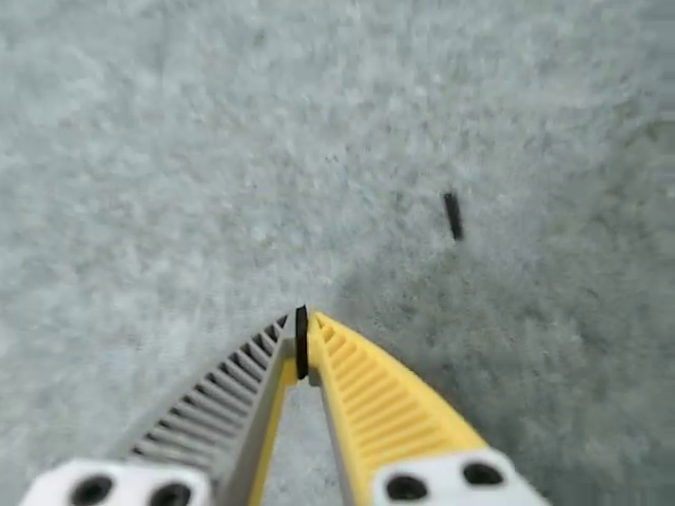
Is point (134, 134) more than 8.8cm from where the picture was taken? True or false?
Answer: true
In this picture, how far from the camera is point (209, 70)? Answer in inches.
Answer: approx. 6.3in
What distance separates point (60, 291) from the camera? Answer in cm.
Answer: approx. 16.3cm
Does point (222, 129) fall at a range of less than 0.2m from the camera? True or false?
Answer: true
